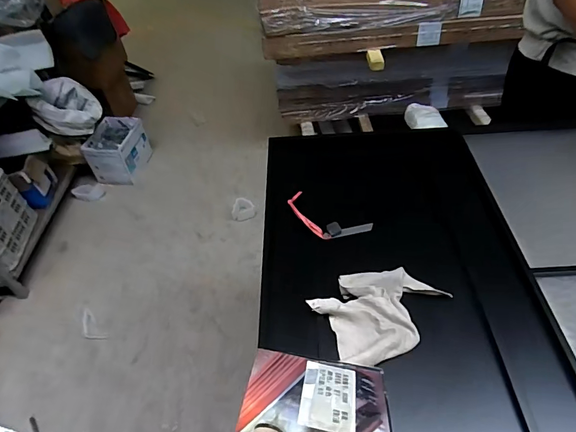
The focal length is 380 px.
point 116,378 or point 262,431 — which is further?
point 116,378

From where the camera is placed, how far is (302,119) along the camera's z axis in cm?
210.1

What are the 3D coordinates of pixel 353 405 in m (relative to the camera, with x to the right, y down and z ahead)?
(0.073, 0.209, 0.414)

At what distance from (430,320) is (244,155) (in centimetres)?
198.2

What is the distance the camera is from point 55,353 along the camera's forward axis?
1549mm

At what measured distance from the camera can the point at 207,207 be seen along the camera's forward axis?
89.90 inches

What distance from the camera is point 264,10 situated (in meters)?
1.61

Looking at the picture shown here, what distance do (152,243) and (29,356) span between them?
63.6 cm

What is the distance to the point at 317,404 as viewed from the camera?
1.348 ft

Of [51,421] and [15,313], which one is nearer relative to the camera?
[51,421]

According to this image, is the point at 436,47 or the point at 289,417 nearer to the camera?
the point at 289,417

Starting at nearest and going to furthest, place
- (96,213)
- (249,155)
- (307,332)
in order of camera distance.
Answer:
(307,332)
(96,213)
(249,155)

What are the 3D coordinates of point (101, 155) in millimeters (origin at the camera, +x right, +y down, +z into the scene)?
(-1038, -336, 2156)

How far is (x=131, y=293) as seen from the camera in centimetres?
167.2

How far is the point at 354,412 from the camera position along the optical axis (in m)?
0.41

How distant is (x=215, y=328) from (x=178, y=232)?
1.840 ft

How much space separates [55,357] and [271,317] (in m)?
1.34

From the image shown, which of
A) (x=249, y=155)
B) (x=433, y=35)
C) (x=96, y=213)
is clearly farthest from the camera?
(x=249, y=155)

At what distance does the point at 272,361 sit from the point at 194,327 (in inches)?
46.75

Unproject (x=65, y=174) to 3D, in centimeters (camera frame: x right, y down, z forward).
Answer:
(-116.8, -21.6, 204.3)

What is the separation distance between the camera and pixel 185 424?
1375 mm

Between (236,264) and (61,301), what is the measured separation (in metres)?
0.76

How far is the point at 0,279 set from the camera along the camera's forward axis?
5.310ft
